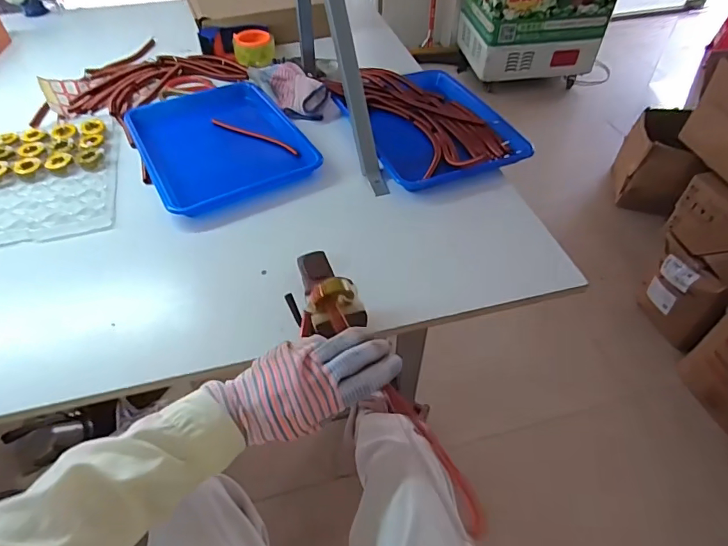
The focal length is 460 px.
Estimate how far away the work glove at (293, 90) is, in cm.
87.8
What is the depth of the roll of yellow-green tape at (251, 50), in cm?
99.4
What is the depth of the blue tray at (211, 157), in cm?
78.7
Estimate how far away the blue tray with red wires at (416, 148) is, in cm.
81.1
